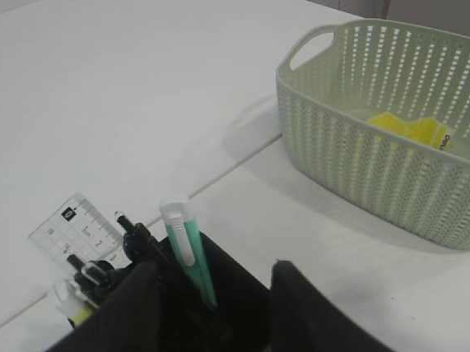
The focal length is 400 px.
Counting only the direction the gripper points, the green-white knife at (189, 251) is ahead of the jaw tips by 7.6 cm.
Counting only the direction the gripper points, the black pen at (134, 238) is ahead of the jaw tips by 7.0 cm.
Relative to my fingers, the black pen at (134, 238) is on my left.
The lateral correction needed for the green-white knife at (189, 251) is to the left.
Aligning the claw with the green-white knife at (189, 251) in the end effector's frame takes 1.2 cm to the left and 2.7 cm down.
